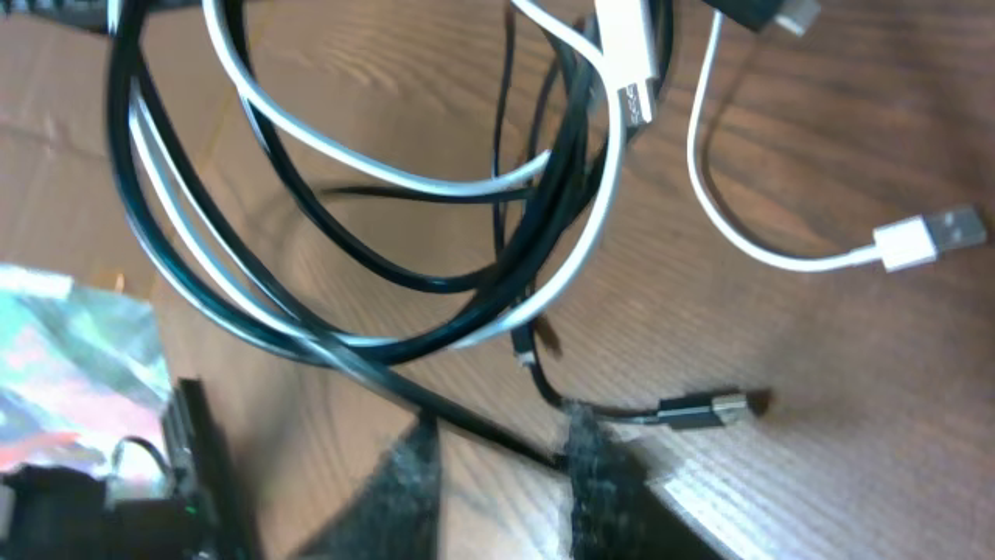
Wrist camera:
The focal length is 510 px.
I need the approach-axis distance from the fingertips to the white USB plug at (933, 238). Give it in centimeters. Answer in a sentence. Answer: The fingertips would draw level with the white USB plug at (933, 238) after a forward move of 7.9 cm.
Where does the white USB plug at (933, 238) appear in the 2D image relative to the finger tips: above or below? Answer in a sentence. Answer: The white USB plug at (933, 238) appears above the finger tips in the 2D image.
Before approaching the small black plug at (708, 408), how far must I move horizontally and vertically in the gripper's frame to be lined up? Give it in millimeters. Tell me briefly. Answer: Shift 83 mm right and 56 mm down.
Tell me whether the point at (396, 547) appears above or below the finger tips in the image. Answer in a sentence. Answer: In the image, the point at (396, 547) is below the finger tips.
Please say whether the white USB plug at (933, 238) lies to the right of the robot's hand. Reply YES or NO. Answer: YES
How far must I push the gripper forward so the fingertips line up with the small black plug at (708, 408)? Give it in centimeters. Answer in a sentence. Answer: The approach depth from the fingertips to the small black plug at (708, 408) is about 8.5 cm.
